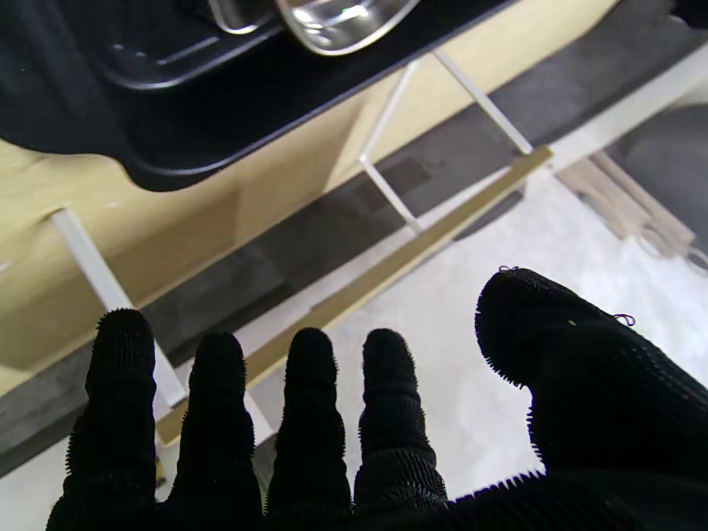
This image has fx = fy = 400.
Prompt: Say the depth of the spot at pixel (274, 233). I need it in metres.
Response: 0.548 metres, roughly.

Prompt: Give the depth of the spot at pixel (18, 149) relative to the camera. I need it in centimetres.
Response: I'd estimate 19.1 centimetres.

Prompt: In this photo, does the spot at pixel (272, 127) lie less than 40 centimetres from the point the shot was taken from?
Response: Yes.

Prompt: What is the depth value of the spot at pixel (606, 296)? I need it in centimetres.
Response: The spot at pixel (606, 296) sits about 62.5 centimetres away.

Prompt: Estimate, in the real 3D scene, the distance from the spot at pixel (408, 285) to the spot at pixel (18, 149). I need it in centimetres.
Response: The distance is about 44.5 centimetres.

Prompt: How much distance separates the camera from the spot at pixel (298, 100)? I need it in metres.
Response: Around 0.247 metres.

